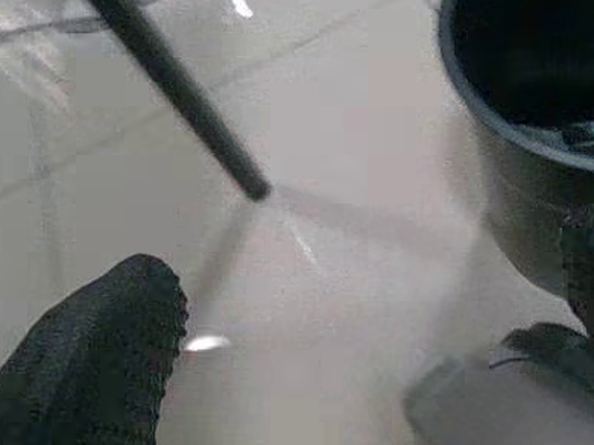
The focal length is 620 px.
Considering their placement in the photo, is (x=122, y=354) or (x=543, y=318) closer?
(x=122, y=354)

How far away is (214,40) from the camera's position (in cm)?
83.0

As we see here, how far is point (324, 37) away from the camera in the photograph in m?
0.778

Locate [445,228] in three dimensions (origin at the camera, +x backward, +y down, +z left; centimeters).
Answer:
(-60.9, 0.6, -14.9)

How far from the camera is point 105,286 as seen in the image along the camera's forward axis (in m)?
0.085

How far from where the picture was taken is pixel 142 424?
0.085 metres

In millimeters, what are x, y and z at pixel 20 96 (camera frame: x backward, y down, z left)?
(-894, -179, 391)

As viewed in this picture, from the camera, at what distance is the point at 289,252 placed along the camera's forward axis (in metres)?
0.650

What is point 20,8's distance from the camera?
98.4 cm

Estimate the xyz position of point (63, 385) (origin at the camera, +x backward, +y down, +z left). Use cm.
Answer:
(-6.7, 1.7, 2.5)

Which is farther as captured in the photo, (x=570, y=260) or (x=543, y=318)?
(x=543, y=318)

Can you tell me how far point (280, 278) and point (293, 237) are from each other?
47 millimetres

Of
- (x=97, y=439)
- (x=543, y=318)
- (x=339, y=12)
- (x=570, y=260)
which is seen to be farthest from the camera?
(x=339, y=12)

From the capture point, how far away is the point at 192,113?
0.560 meters

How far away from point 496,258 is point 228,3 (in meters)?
0.515

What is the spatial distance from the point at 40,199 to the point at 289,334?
40.0 cm

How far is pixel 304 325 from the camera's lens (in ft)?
1.993

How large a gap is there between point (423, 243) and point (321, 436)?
0.207 metres

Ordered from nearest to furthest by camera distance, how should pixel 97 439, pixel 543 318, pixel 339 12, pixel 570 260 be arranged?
pixel 97 439 → pixel 570 260 → pixel 543 318 → pixel 339 12

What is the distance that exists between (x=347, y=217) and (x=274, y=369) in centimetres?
17.2

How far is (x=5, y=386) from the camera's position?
67mm

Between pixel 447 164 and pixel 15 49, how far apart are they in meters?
0.679

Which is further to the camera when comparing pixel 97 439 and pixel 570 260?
pixel 570 260
